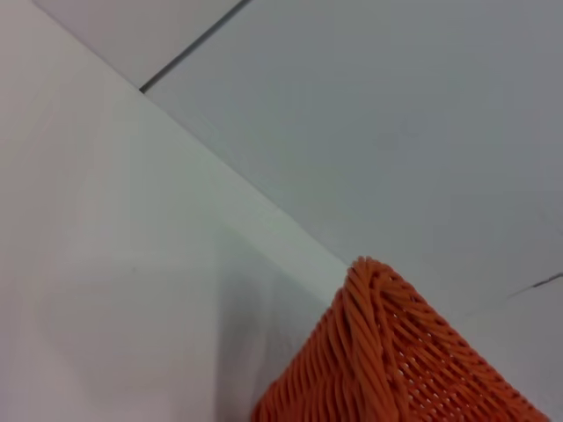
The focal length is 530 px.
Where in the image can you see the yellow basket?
[387,360]

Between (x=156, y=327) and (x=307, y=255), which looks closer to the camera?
(x=156, y=327)

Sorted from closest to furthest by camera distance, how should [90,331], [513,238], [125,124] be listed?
[90,331], [125,124], [513,238]

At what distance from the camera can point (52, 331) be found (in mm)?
209

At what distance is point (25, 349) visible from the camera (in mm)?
197

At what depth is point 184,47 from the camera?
32.6 centimetres

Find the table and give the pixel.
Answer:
[106, 265]

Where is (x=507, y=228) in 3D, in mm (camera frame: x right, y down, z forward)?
(193, 12, 450)

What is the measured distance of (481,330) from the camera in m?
0.575

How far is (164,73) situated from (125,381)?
0.195m

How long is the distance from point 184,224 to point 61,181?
0.269 ft

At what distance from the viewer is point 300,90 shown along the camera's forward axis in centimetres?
35.0

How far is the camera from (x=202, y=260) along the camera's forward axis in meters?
0.317

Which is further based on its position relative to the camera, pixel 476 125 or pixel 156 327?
pixel 476 125

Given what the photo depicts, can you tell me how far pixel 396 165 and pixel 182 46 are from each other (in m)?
0.177

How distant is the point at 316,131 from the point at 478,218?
165 mm

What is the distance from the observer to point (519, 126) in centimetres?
36.7

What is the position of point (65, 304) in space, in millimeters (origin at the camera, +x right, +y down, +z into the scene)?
(-86, 37, 221)

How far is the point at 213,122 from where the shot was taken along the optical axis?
36.8 cm
